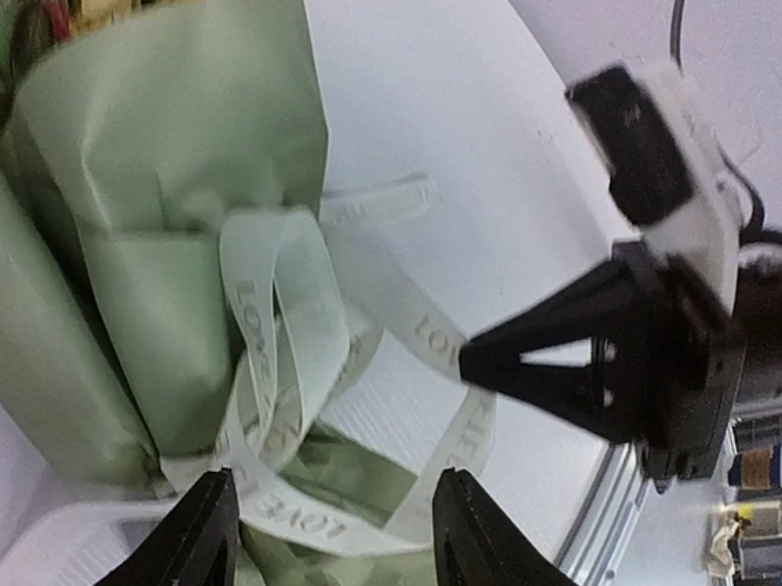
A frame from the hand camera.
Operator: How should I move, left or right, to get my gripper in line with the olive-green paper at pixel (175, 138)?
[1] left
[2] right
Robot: 1
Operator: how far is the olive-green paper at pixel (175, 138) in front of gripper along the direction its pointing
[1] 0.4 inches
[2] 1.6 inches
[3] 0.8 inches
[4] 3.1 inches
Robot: 4
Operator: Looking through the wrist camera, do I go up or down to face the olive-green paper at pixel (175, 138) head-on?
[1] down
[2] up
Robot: 2
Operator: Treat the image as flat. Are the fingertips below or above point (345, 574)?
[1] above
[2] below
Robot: 1
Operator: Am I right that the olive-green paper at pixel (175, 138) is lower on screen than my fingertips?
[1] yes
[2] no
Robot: 2
